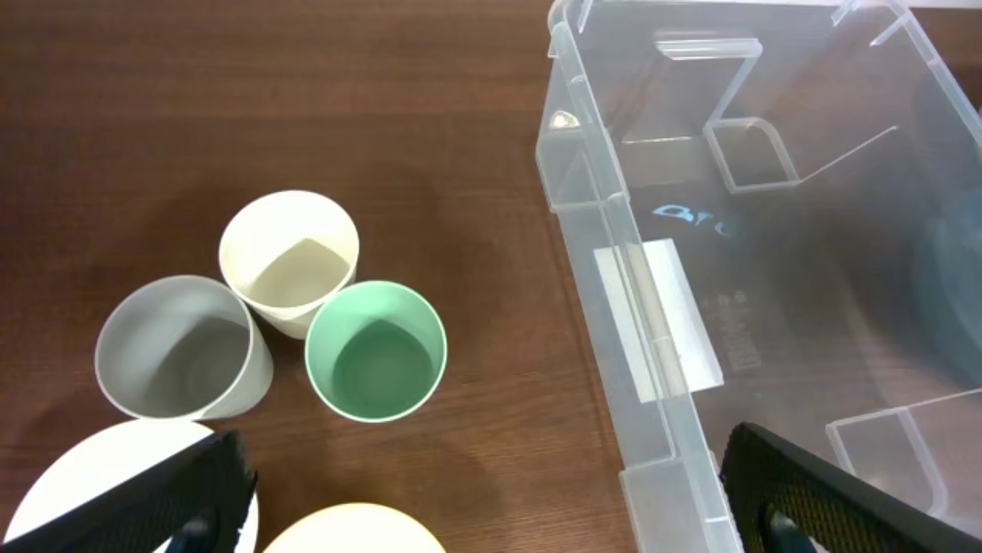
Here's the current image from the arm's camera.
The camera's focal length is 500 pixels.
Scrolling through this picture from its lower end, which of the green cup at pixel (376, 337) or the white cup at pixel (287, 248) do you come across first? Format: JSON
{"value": "the green cup"}
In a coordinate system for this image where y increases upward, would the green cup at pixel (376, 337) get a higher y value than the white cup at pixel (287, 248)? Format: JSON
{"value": "no"}
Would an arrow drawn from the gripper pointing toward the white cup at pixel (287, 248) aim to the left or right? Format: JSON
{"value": "left"}
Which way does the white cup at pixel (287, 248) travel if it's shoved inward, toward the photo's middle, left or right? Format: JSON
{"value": "right"}
